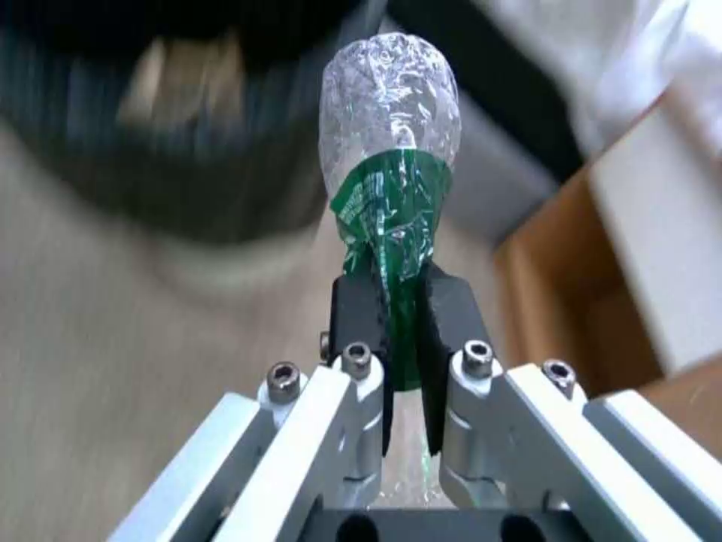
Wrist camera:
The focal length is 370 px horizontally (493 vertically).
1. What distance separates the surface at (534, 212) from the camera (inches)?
34.9 in.
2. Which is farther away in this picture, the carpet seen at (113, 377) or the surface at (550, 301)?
The surface at (550, 301).
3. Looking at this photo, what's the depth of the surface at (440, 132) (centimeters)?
12.9 cm.
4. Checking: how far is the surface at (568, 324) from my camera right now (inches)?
33.8 in.
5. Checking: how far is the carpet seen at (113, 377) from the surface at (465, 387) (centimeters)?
40.9 cm.
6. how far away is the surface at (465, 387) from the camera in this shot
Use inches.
3.5 in.
